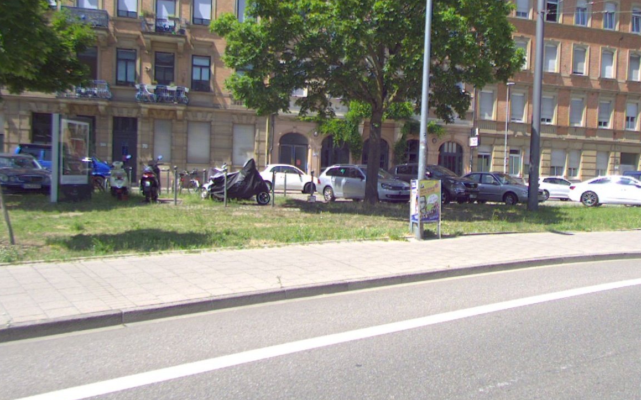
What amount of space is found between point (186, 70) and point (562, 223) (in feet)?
74.0

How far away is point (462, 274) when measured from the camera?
8.76 meters

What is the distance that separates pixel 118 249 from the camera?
9177 mm

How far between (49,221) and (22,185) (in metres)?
5.97

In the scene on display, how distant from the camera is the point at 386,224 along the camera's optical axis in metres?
14.1

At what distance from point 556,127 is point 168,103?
25.1 meters

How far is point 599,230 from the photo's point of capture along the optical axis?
14923mm

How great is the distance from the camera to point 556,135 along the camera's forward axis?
36283 mm

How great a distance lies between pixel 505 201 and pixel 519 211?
2.72 meters

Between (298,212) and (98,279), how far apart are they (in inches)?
346

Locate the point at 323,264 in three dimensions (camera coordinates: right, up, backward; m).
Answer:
(0.05, -0.96, -8.44)

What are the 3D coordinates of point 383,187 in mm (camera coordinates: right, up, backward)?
(2294, 447, -19795)

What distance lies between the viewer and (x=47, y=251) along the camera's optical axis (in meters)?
8.86

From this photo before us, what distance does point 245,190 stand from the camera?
16.9 metres

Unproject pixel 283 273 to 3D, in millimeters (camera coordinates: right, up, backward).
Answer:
(-514, -998, -7794)

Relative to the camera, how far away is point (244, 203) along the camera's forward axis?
57.0ft

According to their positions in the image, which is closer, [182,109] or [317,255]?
[317,255]

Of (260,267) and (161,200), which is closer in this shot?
(260,267)

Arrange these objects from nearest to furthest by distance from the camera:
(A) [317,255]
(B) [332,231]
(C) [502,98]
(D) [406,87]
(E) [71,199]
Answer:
1. (A) [317,255]
2. (B) [332,231]
3. (E) [71,199]
4. (D) [406,87]
5. (C) [502,98]

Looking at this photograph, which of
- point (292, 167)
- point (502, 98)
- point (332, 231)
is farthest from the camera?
point (502, 98)

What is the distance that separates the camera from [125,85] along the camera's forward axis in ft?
98.9

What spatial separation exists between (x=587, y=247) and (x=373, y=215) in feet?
19.8

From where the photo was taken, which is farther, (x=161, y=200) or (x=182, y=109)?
(x=182, y=109)
